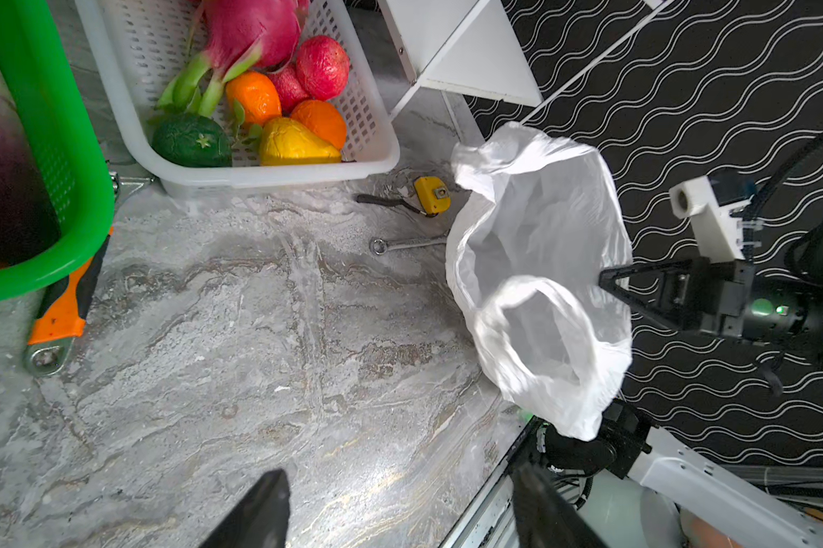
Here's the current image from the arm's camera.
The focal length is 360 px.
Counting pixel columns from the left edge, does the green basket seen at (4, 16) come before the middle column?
Yes
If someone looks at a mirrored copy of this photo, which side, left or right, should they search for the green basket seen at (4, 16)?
Right
